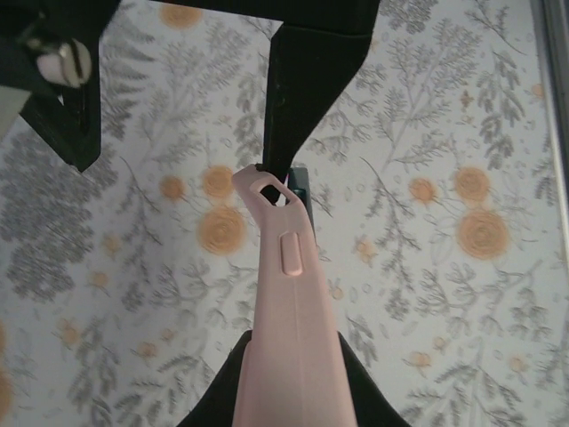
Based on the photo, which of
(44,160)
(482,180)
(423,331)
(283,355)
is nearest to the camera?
(283,355)

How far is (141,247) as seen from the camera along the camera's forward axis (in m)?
0.309

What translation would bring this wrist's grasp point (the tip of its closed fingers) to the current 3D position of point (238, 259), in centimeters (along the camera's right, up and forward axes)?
(-3.8, -0.2, 20.8)

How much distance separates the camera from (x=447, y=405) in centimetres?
27.1

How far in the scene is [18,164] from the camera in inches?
13.08

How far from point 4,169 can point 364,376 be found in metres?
0.376

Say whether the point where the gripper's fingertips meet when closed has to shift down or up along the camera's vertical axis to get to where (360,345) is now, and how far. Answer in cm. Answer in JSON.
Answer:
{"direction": "down", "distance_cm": 6.3}

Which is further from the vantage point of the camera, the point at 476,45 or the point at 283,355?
the point at 476,45

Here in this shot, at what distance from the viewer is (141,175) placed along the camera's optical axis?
1.060 ft

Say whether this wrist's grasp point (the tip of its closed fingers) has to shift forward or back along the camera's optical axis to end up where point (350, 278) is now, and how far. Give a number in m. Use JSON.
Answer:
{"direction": "forward", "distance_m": 0.199}

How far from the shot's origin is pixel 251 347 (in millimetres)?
74

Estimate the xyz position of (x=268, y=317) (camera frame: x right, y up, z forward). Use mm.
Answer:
(-3, -21, 76)

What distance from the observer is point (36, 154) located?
0.333m

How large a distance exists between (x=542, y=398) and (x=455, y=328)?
0.073m

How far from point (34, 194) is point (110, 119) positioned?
9.0 cm

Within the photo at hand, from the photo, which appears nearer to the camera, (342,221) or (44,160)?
(342,221)

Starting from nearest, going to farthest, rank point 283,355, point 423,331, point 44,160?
point 283,355
point 423,331
point 44,160

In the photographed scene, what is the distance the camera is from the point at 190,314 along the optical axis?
29.5 cm

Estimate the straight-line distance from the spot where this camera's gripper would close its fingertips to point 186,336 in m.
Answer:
0.219

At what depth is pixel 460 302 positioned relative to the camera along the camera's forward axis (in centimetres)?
28.6

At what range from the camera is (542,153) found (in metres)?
0.308

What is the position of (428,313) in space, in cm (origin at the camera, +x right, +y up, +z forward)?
(10.7, -7.4, 28.6)

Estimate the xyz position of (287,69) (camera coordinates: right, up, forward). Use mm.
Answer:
(1, 35, 94)

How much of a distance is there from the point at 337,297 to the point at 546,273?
0.519 ft

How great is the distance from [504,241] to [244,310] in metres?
0.207

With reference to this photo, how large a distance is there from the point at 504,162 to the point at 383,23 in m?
0.160

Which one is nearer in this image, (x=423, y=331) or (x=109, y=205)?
(x=423, y=331)
